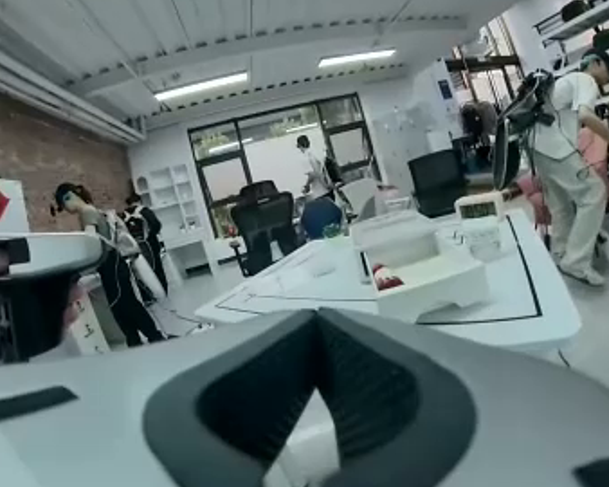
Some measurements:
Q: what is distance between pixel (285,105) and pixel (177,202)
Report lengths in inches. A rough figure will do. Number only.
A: 96
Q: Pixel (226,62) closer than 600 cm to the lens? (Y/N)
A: Y
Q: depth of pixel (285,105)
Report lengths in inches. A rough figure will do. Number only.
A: 161
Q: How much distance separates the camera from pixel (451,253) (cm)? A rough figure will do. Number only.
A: 51
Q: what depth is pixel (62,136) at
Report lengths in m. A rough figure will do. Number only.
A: 2.46
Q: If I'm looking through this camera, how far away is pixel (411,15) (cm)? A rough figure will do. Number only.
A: 266
